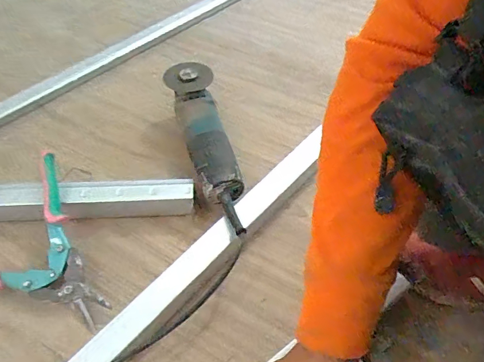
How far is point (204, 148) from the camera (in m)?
0.582
